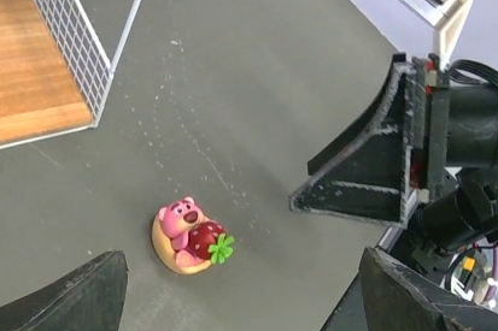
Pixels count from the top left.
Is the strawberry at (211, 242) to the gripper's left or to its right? Left, that's it.
